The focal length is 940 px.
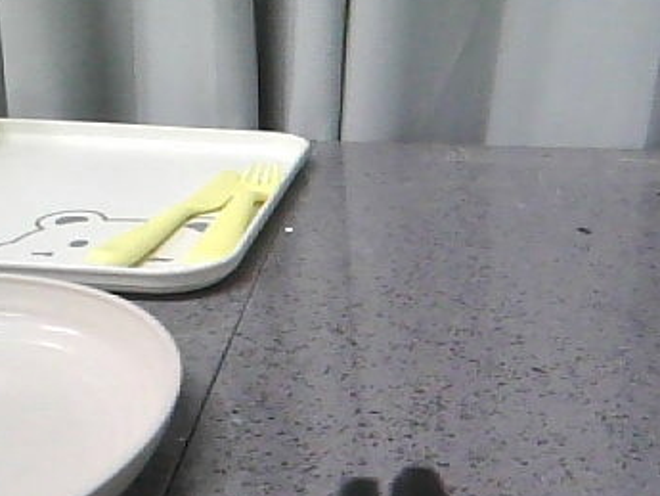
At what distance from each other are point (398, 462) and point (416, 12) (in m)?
0.454

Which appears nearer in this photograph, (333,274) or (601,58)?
(333,274)

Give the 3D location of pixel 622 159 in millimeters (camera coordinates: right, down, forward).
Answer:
(206, -62, 658)

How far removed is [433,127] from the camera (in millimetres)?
727

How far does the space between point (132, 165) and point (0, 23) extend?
0.595 feet

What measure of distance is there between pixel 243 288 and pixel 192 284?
0.083 feet

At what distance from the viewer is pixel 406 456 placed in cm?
30.3

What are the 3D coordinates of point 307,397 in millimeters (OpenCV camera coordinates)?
(-8, 54, 340)

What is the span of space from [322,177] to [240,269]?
16.6cm

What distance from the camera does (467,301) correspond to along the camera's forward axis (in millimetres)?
422

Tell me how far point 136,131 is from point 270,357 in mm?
339

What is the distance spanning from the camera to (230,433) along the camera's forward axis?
1.043 feet

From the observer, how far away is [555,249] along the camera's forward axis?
1.597ft

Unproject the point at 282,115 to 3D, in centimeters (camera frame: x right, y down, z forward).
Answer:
(-3.6, -10.0, 72.6)

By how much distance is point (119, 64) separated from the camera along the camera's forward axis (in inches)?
29.08

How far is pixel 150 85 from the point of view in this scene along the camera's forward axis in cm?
72.8

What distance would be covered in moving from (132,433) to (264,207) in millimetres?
215

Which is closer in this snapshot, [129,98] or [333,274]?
[333,274]

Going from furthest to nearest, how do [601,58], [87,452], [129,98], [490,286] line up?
[129,98]
[601,58]
[490,286]
[87,452]

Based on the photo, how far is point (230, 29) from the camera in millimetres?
688

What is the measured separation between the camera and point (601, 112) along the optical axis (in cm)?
69.8

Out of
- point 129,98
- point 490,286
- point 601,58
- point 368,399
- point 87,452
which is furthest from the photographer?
point 129,98

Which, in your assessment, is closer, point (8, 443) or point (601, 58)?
point (8, 443)
